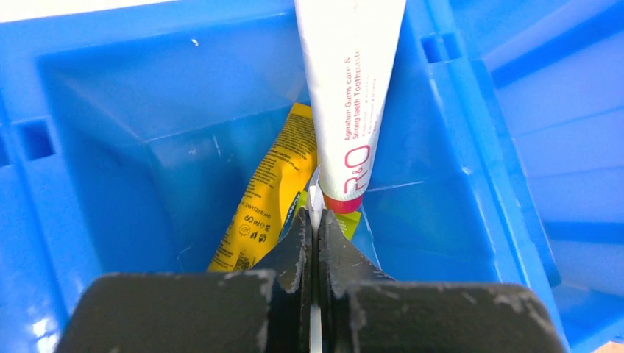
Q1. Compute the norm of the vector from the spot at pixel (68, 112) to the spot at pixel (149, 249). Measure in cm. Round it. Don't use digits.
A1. Seven centimetres.

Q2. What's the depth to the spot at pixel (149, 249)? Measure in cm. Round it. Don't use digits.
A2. Fifteen centimetres.

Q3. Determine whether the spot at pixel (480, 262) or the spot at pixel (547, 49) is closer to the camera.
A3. The spot at pixel (480, 262).

